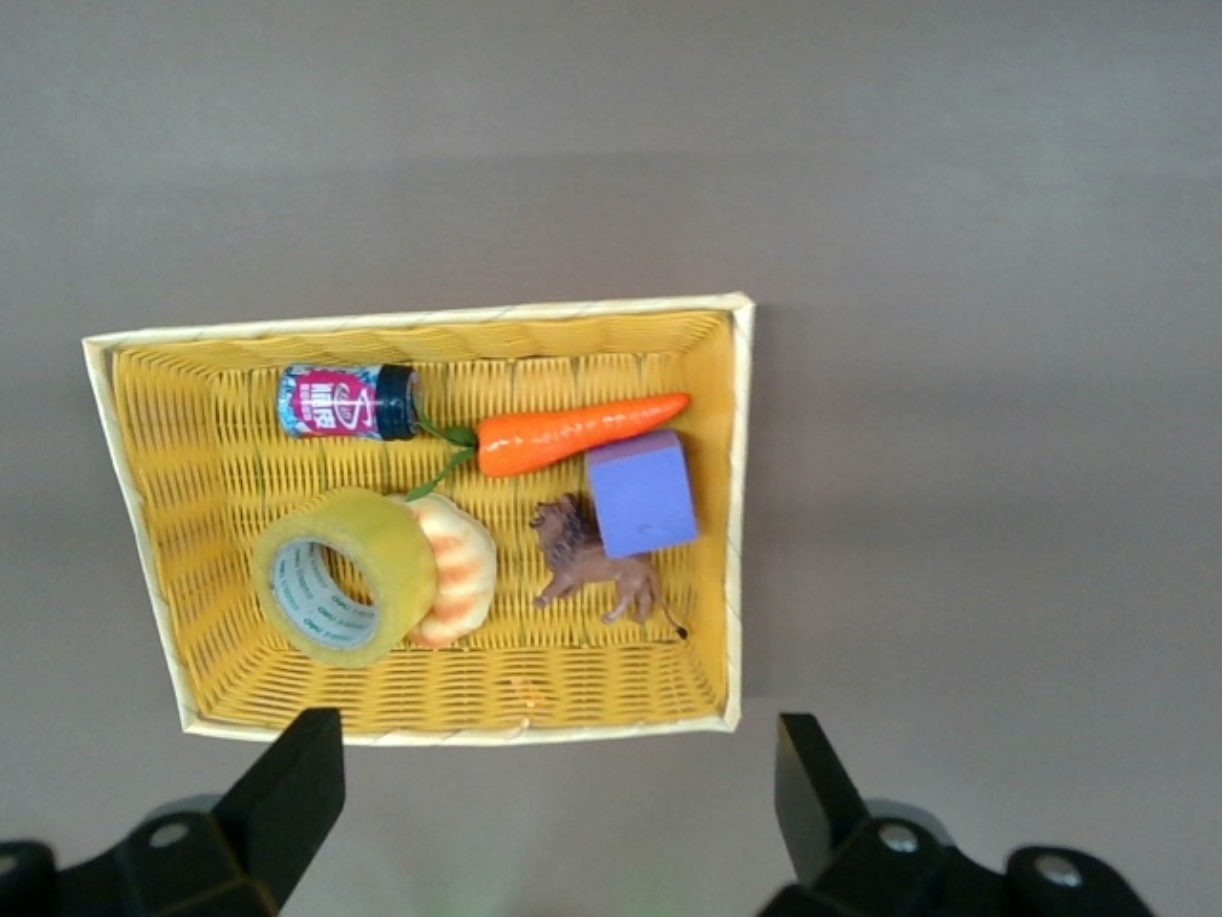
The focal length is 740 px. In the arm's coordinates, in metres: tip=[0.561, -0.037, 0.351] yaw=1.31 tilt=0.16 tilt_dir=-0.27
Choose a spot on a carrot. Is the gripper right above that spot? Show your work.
Carrot: at (573, 434)
Going straight down, the gripper lands at: (594, 419)
Gap right in the picture ~ -0.013 m
Gap up in the picture ~ -0.009 m
Picture right, in the arm's axes = (cos(yaw), sin(yaw)) = (cos(1.31), sin(1.31)) = (0.258, 0.966)
Picture up, in the arm's axes = (-sin(yaw), cos(yaw)) = (-0.966, 0.258)
Move = gap right * picture right + gap up * picture up = -0.013 * (0.258, 0.966) + (-0.009) * (-0.966, 0.258) = (0.005, -0.015) m
Target = tip + move = (0.561, -0.037) + (0.005, -0.015) = (0.566, -0.052) m
Length of the move = sqrt(0.005**2 + (-0.015)**2) = 0.016 m
Lined up (within 0.02 m)? 0.016 < 0.02, so yes
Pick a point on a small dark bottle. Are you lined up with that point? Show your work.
Small dark bottle: at (348, 402)
Going straight down, the gripper lands at: (594, 419)
Gap right in the picture ~ -0.149 m
Gap up in the picture ~ 0.016 m
Picture right, in the arm's axes = (cos(yaw), sin(yaw)) = (cos(1.31), sin(1.31)) = (0.258, 0.966)
Picture up, in the arm's axes = (-sin(yaw), cos(yaw)) = (-0.966, 0.258)
Move = gap right * picture right + gap up * picture up = -0.149 * (0.258, 0.966) + 0.016 * (-0.966, 0.258) = (-0.054, -0.140) m
Target = tip + move = (0.561, -0.037) + (-0.054, -0.140) = (0.507, -0.177) m
Length of the move = sqrt((-0.054)**2 + (-0.140)**2) = 0.150 m
Lined up (within 0.02 m)? 0.150 >= 0.02, so no
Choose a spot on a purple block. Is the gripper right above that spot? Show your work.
Purple block: at (642, 491)
Going straight down, the gripper lands at: (594, 419)
Gap right in the picture ~ 0.030 m
Gap up in the picture ~ -0.039 m
Picture right, in the arm's axes = (cos(yaw), sin(yaw)) = (cos(1.31), sin(1.31)) = (0.258, 0.966)
Picture up, in the arm's axes = (-sin(yaw), cos(yaw)) = (-0.966, 0.258)
Move = gap right * picture right + gap up * picture up = 0.030 * (0.258, 0.966) + (-0.039) * (-0.966, 0.258) = (0.045, 0.019) m
Target = tip + move = (0.561, -0.037) + (0.045, 0.019) = (0.606, -0.018) m
Length of the move = sqrt(0.045**2 + 0.019**2) = 0.049 m
Lined up (within 0.02 m)? 0.049 >= 0.02, so no
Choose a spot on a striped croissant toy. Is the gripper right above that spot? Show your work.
Striped croissant toy: at (457, 566)
Going straight down, the gripper lands at: (594, 419)
Gap right in the picture ~ -0.093 m
Gap up in the picture ~ -0.098 m
Picture right, in the arm's axes = (cos(yaw), sin(yaw)) = (cos(1.31), sin(1.31)) = (0.258, 0.966)
Picture up, in the arm's axes = (-sin(yaw), cos(yaw)) = (-0.966, 0.258)
Move = gap right * picture right + gap up * picture up = -0.093 * (0.258, 0.966) + (-0.098) * (-0.966, 0.258) = (0.071, -0.115) m
Target = tip + move = (0.561, -0.037) + (0.071, -0.115) = (0.632, -0.152) m
Length of the move = sqrt(0.071**2 + (-0.115)**2) = 0.135 m
Lined up (within 0.02 m)? 0.135 >= 0.02, so no
